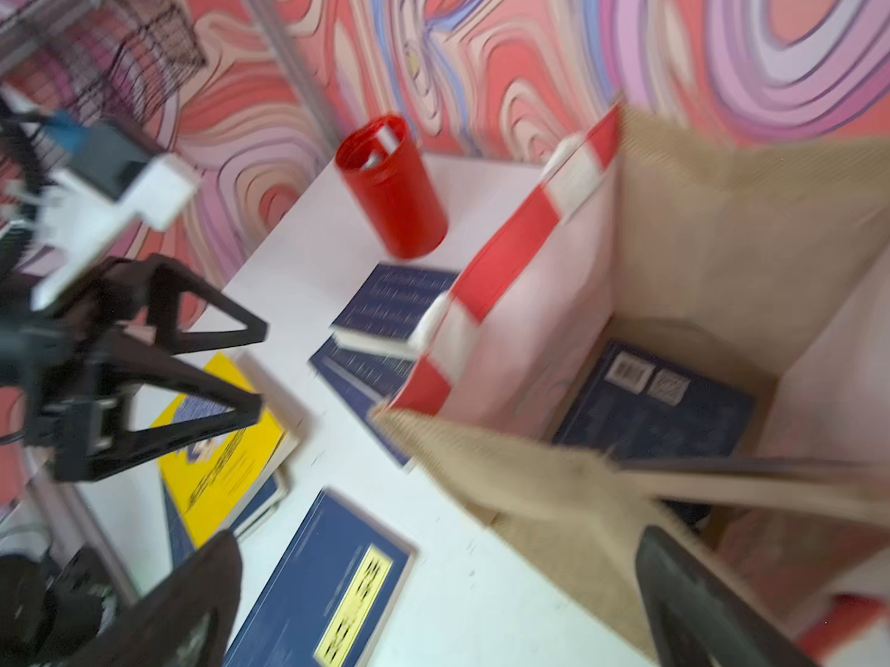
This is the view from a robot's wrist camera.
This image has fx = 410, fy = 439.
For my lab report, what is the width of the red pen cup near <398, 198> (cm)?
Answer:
Around 9.6 centimeters, I'd say.
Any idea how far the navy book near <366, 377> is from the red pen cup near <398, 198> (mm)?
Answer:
Straight line: 220 millimeters.
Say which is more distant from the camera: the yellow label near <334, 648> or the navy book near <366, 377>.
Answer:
The navy book is the more distant one.
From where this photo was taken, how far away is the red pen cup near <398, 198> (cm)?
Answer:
Roughly 53.6 centimeters.
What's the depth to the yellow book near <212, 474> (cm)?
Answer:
The yellow book near <212, 474> sits about 47.8 centimeters away.
